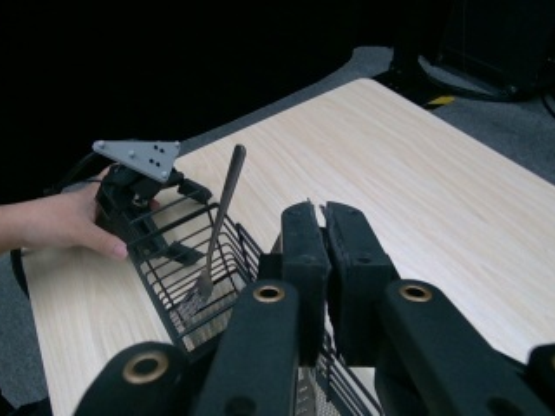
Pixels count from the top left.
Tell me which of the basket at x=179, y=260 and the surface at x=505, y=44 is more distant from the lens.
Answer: surface at x=505, y=44
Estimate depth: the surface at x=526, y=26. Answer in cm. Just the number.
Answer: 137.9
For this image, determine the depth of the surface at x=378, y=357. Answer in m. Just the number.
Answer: 0.078
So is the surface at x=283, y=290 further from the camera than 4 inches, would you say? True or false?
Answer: False.
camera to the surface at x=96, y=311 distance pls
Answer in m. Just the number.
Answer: 0.409
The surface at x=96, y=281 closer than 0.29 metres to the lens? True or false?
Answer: False.
